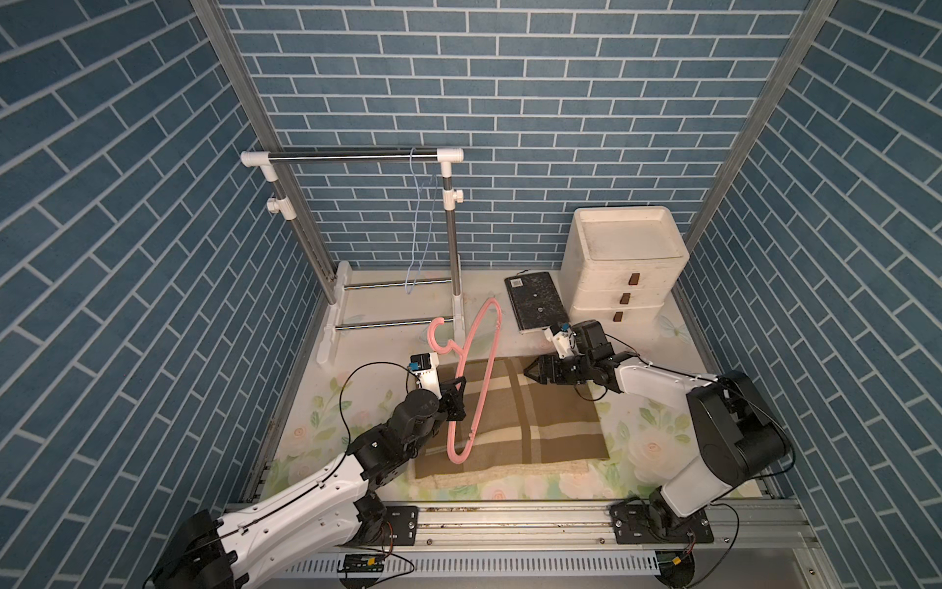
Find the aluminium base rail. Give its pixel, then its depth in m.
(431, 546), 0.732 m
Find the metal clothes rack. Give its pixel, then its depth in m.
(336, 283), 1.132 m
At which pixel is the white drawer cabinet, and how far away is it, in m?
(621, 264), 0.904 m
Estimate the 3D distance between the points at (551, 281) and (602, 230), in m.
0.254
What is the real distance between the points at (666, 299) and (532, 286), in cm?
39.2
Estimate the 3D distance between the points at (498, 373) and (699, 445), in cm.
51.5
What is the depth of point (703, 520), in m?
0.756
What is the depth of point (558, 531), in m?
0.757
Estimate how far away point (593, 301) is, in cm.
101.5
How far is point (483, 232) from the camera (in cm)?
116.3
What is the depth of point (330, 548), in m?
0.600
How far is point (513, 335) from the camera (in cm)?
107.0
